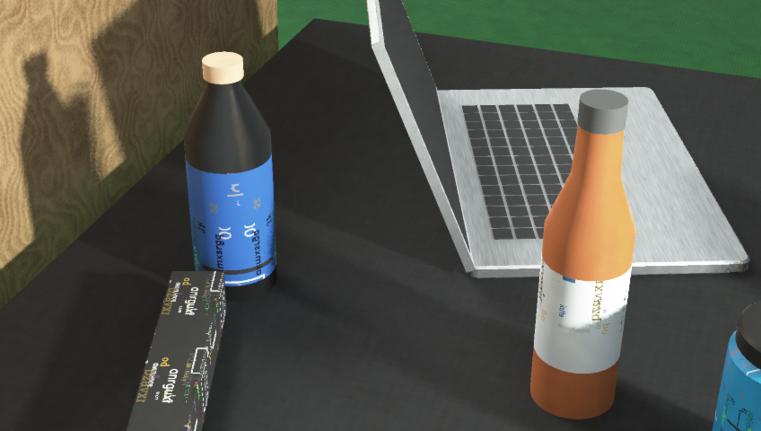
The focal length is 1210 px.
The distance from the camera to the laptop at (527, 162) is 1144 millimeters.
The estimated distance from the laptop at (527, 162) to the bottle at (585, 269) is 372 millimeters.
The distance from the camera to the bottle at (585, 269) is 782 millimeters.
